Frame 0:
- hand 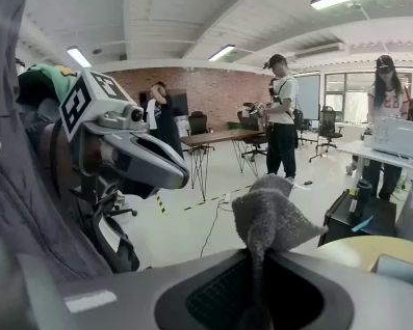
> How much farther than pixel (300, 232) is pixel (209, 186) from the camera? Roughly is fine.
2.4 metres
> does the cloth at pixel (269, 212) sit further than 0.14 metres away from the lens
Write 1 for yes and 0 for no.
0
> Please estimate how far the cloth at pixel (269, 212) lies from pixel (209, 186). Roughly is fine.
2.4 metres
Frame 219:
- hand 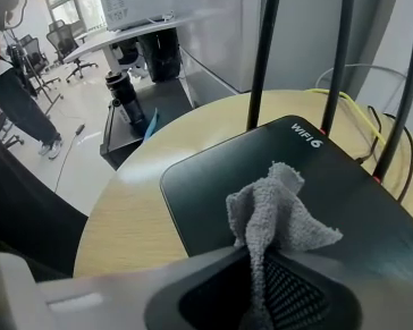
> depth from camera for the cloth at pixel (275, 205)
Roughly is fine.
0.1 metres
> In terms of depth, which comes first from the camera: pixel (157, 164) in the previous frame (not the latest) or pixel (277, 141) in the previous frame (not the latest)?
pixel (157, 164) in the previous frame (not the latest)
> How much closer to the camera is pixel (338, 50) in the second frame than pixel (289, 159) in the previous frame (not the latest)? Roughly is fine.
1.7 metres
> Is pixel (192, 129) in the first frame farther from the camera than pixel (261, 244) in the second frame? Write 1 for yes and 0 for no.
1
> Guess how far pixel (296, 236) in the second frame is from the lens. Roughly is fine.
0.1 metres
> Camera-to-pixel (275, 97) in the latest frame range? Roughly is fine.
0.3 metres
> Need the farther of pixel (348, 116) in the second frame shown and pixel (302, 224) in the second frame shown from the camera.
pixel (348, 116) in the second frame shown
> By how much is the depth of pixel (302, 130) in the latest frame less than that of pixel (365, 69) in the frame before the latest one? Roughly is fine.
2.3 metres
